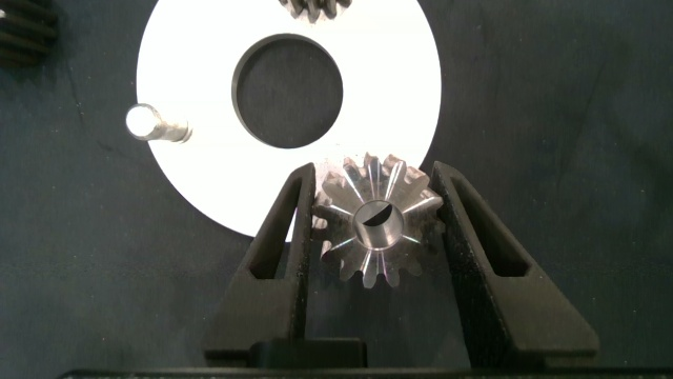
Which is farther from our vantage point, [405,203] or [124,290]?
[124,290]

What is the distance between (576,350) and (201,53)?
16.7 cm

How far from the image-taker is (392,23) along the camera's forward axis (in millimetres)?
150

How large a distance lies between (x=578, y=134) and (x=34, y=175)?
10.49 inches

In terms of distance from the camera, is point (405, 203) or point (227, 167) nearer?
point (405, 203)

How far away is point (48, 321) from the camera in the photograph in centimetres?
17.9

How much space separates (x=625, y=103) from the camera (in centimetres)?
15.7

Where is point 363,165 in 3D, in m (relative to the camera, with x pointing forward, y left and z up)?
(0.110, -0.007, 0.008)

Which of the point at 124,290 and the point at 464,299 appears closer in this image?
the point at 464,299

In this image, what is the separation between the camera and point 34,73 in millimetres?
164

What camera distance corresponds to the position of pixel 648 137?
0.521ft

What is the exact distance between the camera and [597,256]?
0.167 meters

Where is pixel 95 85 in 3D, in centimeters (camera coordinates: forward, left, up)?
(16.3, 11.9, 5.0)

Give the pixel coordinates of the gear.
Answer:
(375,215)

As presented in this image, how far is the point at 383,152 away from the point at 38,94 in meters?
0.169

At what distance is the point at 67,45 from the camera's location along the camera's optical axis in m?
0.162

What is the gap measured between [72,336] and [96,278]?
3.6cm

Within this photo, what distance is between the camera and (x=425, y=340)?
0.574 feet
